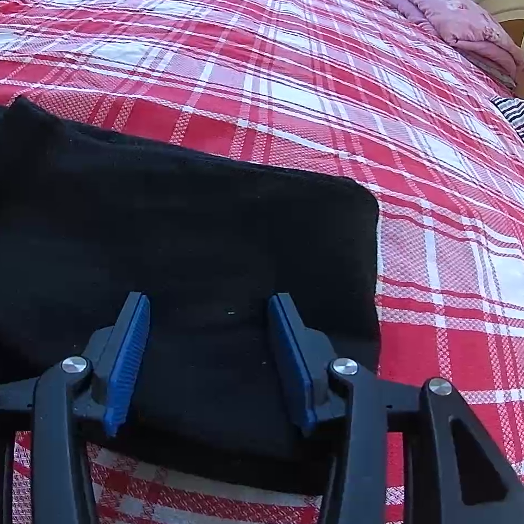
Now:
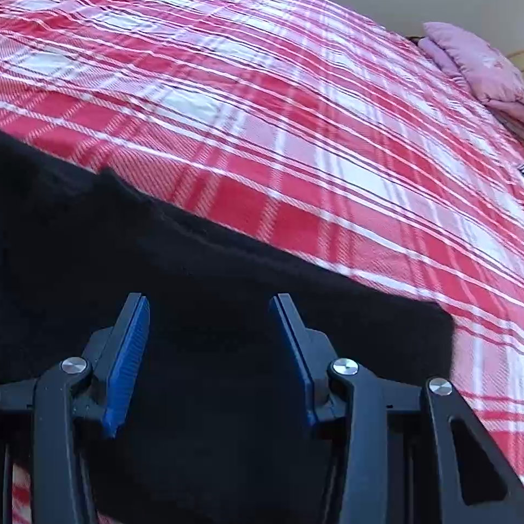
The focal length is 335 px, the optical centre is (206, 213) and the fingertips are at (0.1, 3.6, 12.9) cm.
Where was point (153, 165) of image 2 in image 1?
[75, 99]
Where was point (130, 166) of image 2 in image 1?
[56, 102]
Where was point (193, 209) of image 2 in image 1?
[110, 127]
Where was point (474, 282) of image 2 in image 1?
[425, 182]
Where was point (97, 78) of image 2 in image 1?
[39, 45]
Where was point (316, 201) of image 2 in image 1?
[234, 112]
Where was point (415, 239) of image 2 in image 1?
[350, 142]
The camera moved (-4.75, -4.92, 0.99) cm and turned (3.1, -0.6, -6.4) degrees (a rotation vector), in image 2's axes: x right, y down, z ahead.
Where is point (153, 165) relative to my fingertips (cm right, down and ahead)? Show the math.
In image 1: (75, 99)
Lens distortion: too large to triangulate
Depth by eye ≈ 20.9 cm
Right of the camera = (x − centre x) × depth / focal length = (153 − 206) × 20.9 / 335 = -3.3 cm
Down from the camera = (y − centre y) × depth / focal length = (165 − 213) × 20.9 / 335 = -3.0 cm
From the fingertips = (right, down, depth) − fingertips = (-3.3, -3.0, 20.9) − (0.1, 3.6, 12.9) = (-3.4, -6.6, 8.0) cm
Between the fingers? no
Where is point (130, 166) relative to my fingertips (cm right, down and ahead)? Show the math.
In image 1: (56, 102)
Lens distortion: too large to triangulate
Depth by eye ≈ 20.5 cm
Right of the camera = (x − centre x) × depth / focal length = (130 − 206) × 20.5 / 335 = -4.7 cm
Down from the camera = (y − centre y) × depth / focal length = (166 − 213) × 20.5 / 335 = -2.9 cm
From the fingertips = (right, down, depth) − fingertips = (-4.7, -2.9, 20.5) − (0.1, 3.6, 12.9) = (-4.8, -6.5, 7.6) cm
Between the fingers? no
